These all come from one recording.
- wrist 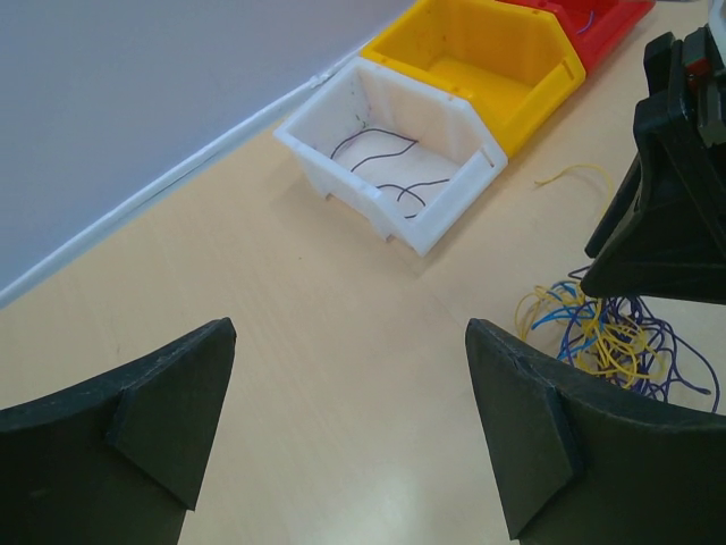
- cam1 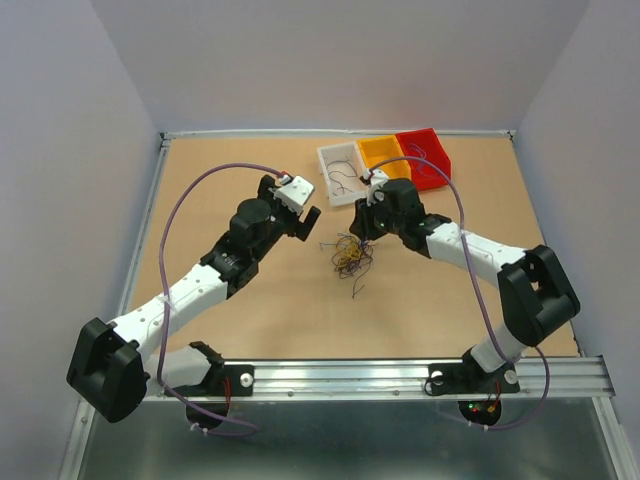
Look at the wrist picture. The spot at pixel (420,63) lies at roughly 49.7 cm from the camera.
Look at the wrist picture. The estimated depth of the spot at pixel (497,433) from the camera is 11.9 cm.
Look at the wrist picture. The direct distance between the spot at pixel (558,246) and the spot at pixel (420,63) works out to 26.5 cm.
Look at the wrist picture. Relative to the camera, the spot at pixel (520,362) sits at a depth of 10.1 cm.
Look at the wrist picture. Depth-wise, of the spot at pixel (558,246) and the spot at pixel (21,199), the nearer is the spot at pixel (558,246).
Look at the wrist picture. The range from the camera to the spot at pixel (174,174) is 55.7 cm.
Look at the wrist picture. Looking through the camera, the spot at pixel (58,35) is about 40.7 cm away.
